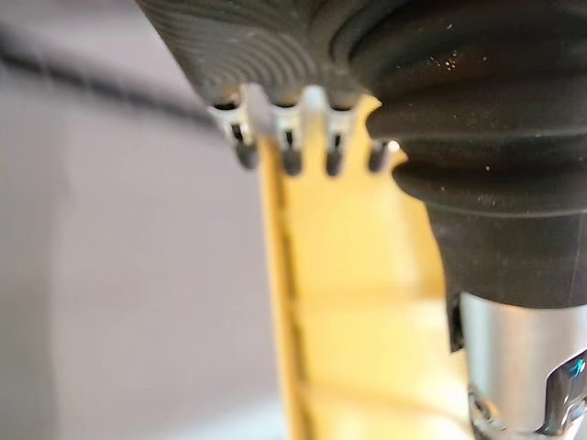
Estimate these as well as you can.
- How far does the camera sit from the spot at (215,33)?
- 3.0 inches.
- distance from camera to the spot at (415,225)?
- 8.0 inches or so.
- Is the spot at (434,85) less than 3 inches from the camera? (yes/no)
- Yes
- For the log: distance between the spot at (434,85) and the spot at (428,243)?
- Around 6.1 inches, point to point.
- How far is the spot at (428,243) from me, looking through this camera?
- Depth: 7.8 inches.
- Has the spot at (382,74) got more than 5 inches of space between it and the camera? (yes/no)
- No
